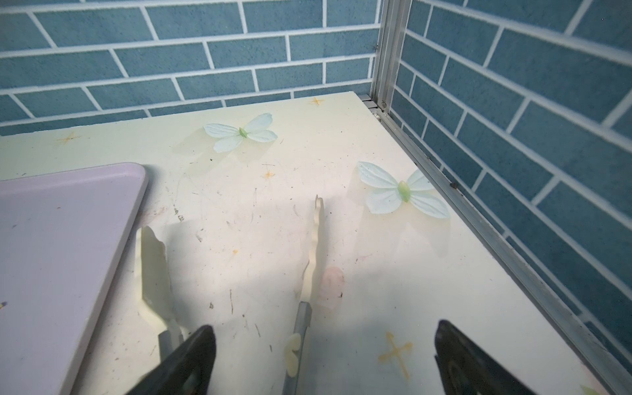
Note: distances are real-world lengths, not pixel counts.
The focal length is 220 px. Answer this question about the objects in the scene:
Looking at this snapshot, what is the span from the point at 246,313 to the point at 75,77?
0.423 m

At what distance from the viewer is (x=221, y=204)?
0.242 metres

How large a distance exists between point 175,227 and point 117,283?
0.196 feet

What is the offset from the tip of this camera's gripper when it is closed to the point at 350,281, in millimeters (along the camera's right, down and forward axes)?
(25, 8, 92)

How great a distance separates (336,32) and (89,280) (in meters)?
0.440

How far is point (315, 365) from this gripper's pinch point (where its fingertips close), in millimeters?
73

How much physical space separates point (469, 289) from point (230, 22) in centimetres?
43.3

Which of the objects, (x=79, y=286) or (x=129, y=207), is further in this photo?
(x=129, y=207)

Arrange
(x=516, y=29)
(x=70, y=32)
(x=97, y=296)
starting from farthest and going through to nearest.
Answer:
(x=70, y=32), (x=516, y=29), (x=97, y=296)

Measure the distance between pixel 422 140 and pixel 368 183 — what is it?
0.188m

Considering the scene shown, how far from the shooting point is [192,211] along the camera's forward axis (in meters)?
0.235

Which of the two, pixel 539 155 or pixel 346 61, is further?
pixel 346 61

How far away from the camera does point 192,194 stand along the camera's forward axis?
0.252m

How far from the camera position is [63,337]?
0.157 metres

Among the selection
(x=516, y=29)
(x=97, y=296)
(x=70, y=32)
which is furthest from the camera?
(x=70, y=32)

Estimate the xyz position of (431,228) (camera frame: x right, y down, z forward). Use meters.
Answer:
(0.110, 0.020, 0.223)

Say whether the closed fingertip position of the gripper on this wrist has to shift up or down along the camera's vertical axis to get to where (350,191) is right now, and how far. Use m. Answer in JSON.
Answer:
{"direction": "up", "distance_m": 0.067}

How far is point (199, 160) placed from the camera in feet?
0.961

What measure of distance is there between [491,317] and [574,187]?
136 millimetres

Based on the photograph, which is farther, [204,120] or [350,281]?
[204,120]

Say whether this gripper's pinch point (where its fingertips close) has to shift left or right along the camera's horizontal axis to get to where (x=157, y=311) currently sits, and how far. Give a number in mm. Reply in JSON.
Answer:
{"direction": "left", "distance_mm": 109}

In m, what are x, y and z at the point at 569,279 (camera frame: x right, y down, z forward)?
(0.237, 0.064, 0.212)

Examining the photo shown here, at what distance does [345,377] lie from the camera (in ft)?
0.475

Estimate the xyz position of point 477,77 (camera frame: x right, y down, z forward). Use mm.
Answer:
(186, -145, 265)

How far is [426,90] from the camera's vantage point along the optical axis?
353mm

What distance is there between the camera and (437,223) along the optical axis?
22.7 cm

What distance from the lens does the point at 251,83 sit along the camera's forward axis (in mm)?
392
